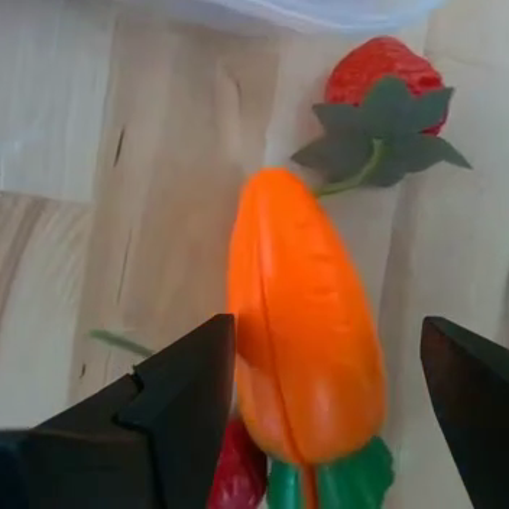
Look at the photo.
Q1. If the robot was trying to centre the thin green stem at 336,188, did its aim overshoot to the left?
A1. yes

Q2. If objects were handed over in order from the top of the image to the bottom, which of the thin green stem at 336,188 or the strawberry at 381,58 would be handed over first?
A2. the strawberry

